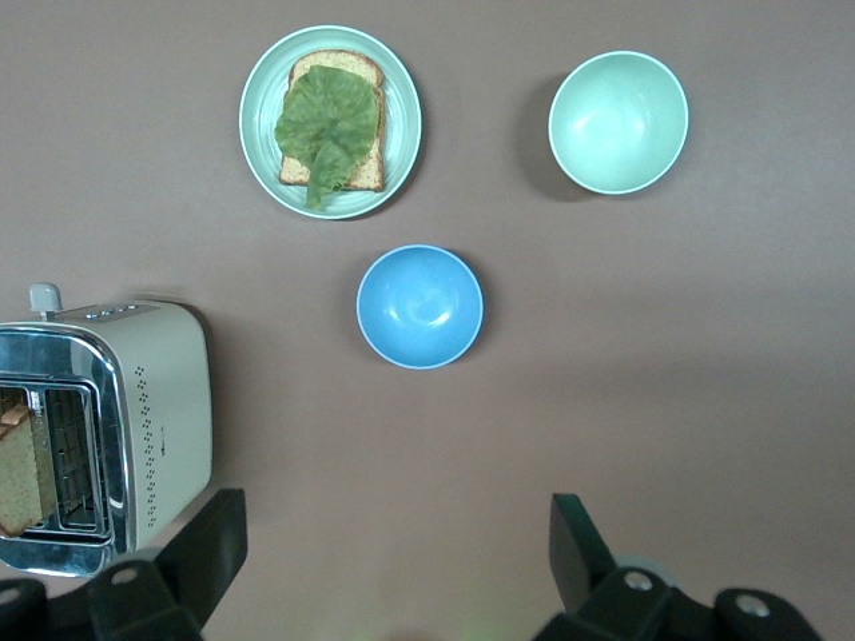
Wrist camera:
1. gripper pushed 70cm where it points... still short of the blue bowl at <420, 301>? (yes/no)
no
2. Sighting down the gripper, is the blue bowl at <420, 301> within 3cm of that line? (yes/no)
no
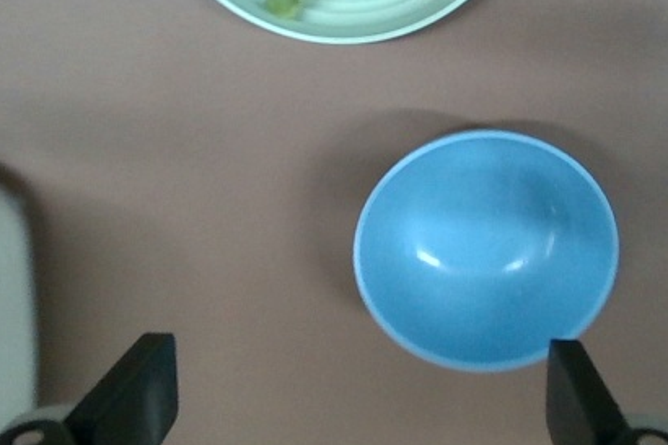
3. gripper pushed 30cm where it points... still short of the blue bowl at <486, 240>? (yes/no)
no
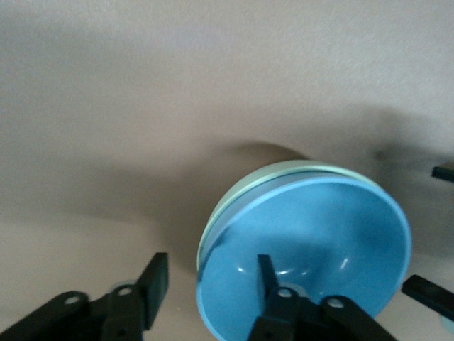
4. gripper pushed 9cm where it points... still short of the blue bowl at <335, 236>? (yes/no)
no
